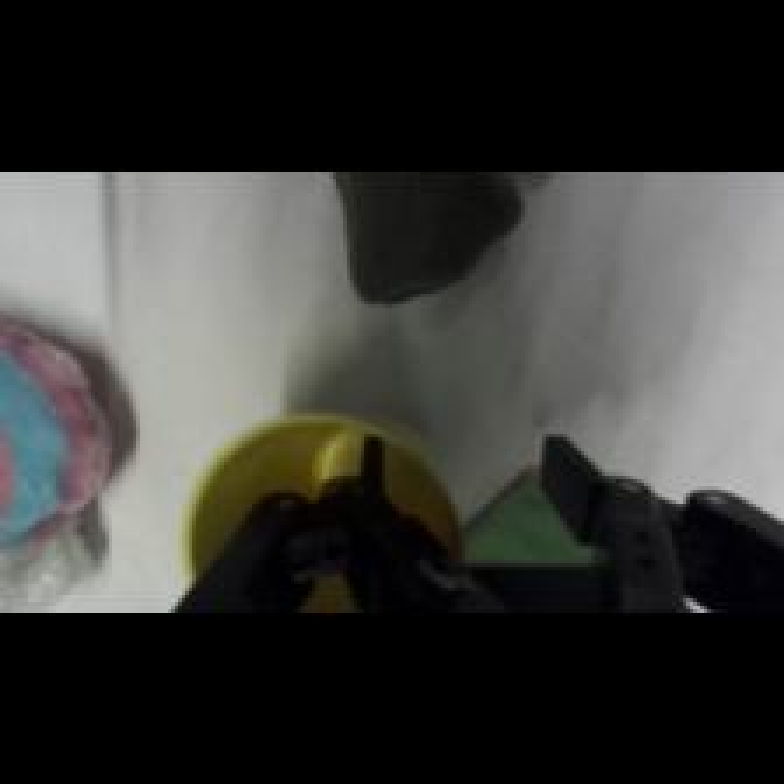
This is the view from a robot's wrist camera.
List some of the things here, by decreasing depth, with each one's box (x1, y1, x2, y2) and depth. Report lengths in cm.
green object: [466, 486, 595, 567], 18.3 cm
clear plastic wrapper: [0, 522, 94, 612], 17.3 cm
pink and blue object: [0, 326, 108, 550], 15.6 cm
green object: [336, 172, 522, 304], 14.2 cm

